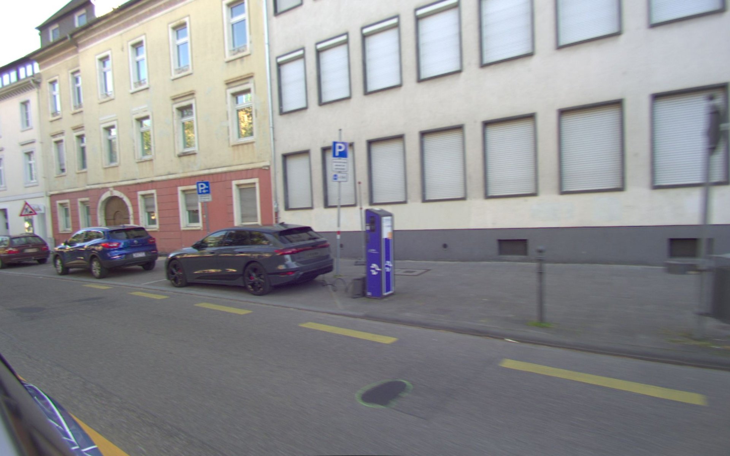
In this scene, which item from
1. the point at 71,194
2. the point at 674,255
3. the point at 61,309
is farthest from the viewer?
the point at 71,194

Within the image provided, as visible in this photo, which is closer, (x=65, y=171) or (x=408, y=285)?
(x=408, y=285)

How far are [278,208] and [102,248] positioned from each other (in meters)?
5.68

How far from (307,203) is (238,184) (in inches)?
134

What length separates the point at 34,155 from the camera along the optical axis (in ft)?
76.8

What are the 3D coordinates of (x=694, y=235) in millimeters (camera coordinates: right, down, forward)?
(7156, 171, 8087)

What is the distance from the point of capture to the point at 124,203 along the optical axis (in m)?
18.9

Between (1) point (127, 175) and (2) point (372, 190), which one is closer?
(2) point (372, 190)

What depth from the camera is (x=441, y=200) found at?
36.4ft

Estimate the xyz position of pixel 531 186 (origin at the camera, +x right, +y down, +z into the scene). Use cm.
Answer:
(447, -103, 982)

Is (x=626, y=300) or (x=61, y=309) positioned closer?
(x=626, y=300)

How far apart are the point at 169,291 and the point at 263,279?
3.21 metres

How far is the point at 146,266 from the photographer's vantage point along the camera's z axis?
521 inches

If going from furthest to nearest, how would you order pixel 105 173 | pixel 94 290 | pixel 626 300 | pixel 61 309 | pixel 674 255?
pixel 105 173, pixel 94 290, pixel 674 255, pixel 61 309, pixel 626 300

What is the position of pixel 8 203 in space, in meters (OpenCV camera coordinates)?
(-23.06, -1.49, 24.90)

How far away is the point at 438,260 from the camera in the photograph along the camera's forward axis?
11071 millimetres

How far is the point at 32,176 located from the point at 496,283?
2914cm

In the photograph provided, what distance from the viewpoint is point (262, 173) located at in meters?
14.5

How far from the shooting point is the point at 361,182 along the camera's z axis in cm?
1232

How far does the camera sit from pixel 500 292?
7.21 metres

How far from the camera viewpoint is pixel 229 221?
15.5m

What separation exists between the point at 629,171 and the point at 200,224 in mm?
15167

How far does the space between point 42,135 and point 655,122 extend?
29.7 m
